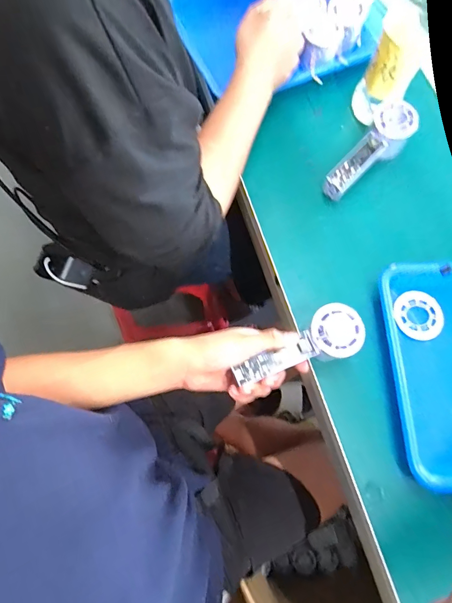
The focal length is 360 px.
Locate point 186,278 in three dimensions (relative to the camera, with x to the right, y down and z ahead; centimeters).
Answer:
(-7.1, -4.1, 65.3)

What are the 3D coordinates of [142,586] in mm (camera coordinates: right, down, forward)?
(-60, 203, 256)

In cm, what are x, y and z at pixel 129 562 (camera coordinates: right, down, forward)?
(-7.0, 18.8, 25.9)

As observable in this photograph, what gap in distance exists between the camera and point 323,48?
1.719 ft

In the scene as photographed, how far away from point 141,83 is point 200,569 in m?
0.46

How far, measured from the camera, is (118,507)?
286mm

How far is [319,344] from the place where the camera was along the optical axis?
0.39 meters

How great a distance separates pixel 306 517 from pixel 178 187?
55.4 centimetres

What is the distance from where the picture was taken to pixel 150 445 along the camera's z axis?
40.3 cm

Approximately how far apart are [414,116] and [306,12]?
225 mm

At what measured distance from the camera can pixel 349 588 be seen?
0.79m

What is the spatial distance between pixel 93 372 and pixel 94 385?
0.01 metres

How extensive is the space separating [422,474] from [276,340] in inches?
8.01

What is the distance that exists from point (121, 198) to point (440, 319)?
395 millimetres

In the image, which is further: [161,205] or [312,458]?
[312,458]

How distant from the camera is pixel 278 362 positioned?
0.39m

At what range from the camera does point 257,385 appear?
389mm

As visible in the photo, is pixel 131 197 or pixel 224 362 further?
pixel 224 362

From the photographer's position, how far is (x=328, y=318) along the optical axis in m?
0.39

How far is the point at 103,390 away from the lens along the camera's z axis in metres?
0.38

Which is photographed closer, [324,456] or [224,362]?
[224,362]

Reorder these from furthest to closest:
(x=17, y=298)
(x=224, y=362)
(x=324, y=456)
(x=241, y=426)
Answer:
(x=17, y=298)
(x=241, y=426)
(x=324, y=456)
(x=224, y=362)

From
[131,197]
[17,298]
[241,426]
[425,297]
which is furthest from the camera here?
[17,298]
